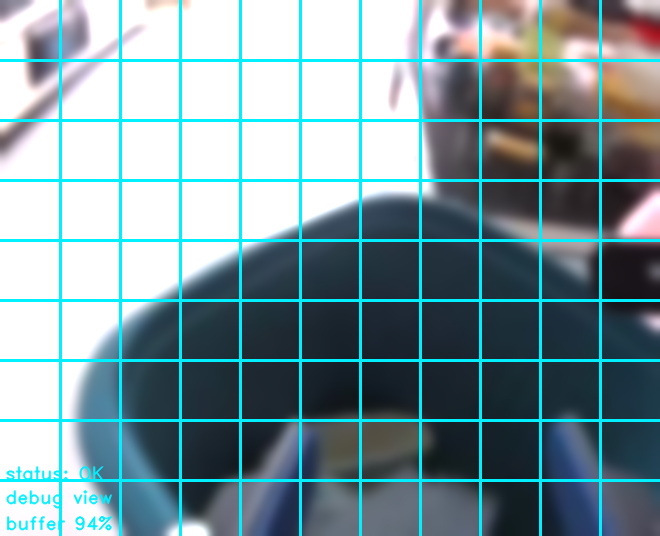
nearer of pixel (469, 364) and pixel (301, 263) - Pixel (301, 263).
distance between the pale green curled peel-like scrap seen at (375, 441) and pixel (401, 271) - 9.6 cm.
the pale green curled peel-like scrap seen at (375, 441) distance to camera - 26.7 cm.
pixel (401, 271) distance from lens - 23.2 cm.
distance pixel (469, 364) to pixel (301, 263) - 10.8 cm.
